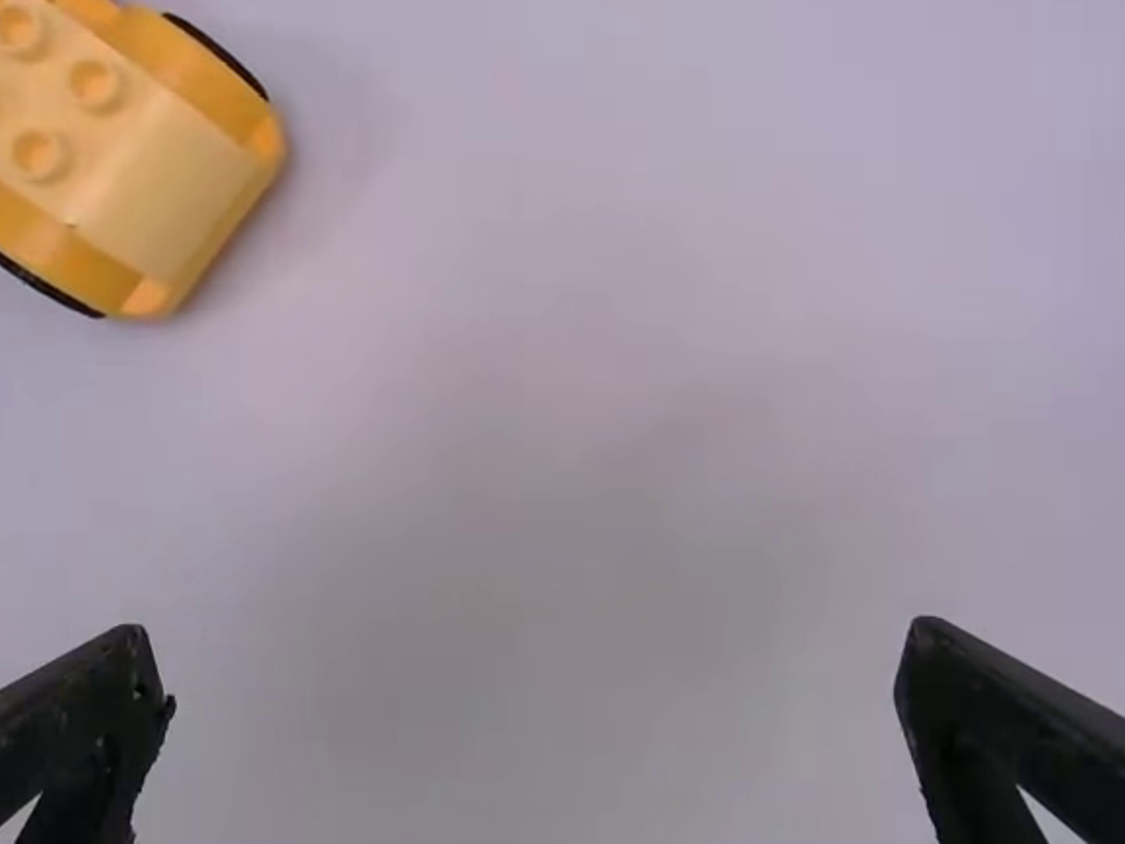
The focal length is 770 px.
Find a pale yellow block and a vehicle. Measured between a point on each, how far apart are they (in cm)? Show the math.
Pale yellow block: at (37, 104), depth ≈ 13.5 cm
Vehicle: at (105, 144), depth ≈ 13.8 cm
Offset in the image plane ≈ 1.3 cm
Depth offset = 13.8 - 13.5 = 0.3 cm
Distance = √(offset in the image plane² + depth offset²) = √(1.3² + 0.3²) = 1.3 cm
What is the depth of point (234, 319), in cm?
17.4
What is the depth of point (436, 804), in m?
0.176
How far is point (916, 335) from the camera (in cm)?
19.0
